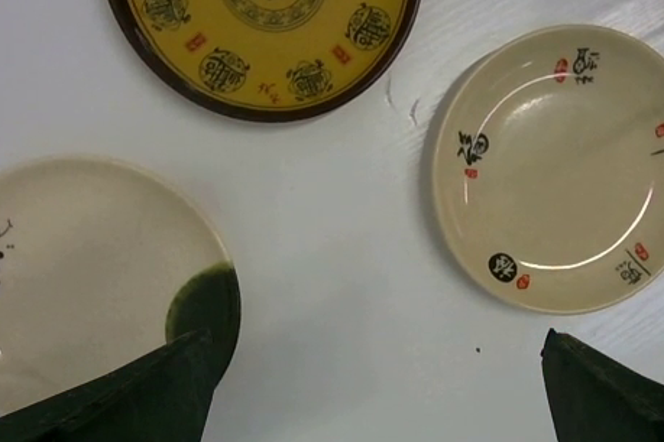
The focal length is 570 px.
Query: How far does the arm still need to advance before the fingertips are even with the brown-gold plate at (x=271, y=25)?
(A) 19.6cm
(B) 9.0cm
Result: A
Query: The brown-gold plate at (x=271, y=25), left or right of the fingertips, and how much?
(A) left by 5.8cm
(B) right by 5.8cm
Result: A
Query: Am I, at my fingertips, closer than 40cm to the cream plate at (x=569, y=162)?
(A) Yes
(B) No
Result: A
